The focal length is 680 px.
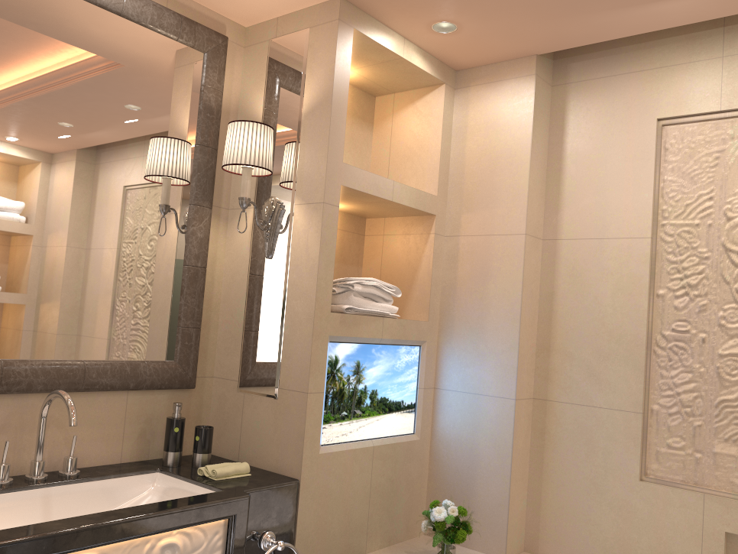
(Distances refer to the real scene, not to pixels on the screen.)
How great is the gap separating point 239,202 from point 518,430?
4.46 ft

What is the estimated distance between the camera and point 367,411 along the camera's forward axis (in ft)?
8.27

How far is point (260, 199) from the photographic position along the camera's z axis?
2.48 metres

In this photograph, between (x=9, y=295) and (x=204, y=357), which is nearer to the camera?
(x=9, y=295)

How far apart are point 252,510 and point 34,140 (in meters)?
1.28

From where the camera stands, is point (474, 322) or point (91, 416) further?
point (474, 322)

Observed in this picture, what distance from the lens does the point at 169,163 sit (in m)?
2.37

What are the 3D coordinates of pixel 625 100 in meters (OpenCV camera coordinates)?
(0.98, -0.68, 2.60)

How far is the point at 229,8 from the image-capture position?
8.19 ft

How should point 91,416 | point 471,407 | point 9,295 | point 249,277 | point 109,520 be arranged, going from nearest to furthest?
point 109,520 < point 9,295 < point 91,416 < point 249,277 < point 471,407

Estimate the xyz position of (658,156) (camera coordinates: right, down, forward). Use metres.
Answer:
(1.07, -0.45, 2.52)

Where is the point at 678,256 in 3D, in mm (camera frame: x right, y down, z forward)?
(1118, -74, 2451)

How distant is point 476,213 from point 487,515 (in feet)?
3.92

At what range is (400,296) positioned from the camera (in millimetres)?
2894

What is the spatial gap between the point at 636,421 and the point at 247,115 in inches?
72.2

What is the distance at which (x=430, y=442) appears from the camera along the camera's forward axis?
111 inches

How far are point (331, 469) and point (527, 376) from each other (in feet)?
2.85

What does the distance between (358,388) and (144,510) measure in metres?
0.93

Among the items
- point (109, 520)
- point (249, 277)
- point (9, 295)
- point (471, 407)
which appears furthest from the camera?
point (471, 407)

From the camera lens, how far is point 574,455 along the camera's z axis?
2.58 metres

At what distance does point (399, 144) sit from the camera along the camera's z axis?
299cm

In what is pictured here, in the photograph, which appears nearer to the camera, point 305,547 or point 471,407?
point 305,547

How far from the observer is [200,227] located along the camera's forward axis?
245 centimetres
